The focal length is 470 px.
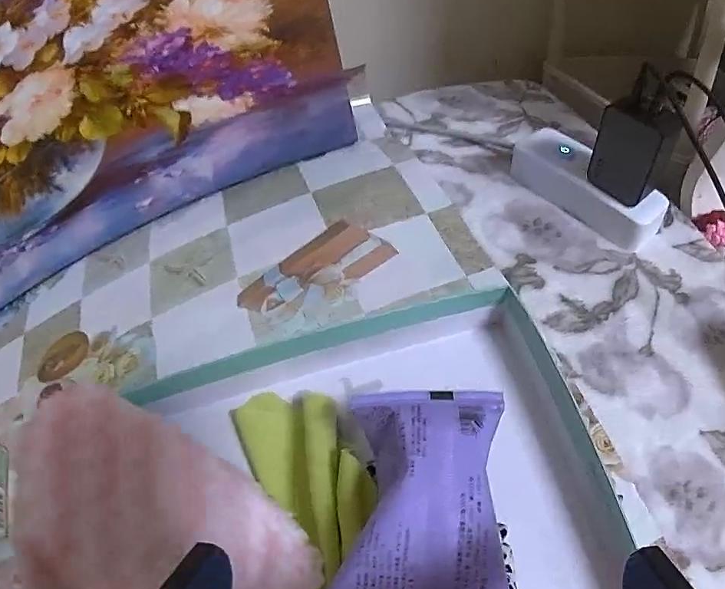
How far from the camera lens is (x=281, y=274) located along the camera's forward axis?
307 millimetres

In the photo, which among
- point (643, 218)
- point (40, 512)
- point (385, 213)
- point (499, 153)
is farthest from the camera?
point (499, 153)

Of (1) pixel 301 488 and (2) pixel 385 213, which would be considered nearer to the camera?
(1) pixel 301 488

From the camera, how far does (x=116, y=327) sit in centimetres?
30.7

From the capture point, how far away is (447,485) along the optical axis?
144 millimetres

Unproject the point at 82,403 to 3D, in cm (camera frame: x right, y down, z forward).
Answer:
(-10.7, 3.4, 15.3)

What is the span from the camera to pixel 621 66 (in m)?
0.506

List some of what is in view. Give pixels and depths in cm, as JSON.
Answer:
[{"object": "tray", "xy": [550, 392], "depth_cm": 21.2}, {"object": "lime cloth", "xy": [323, 483], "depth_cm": 18.1}, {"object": "purple packet", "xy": [430, 514], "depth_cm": 13.8}, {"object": "pink cloth", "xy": [131, 506], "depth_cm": 14.1}]

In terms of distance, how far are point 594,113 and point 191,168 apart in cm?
37.6

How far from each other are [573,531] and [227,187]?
35.8cm

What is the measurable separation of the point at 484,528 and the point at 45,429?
0.532 feet

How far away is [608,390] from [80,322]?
36.6 cm

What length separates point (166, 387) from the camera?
0.238 metres

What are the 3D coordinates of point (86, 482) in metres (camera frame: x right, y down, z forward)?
(-0.101, 0.059, 0.137)

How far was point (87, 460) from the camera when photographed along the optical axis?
142mm

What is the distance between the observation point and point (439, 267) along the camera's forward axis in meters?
0.294

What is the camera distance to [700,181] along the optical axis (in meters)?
0.290

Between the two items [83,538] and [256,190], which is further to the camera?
[256,190]
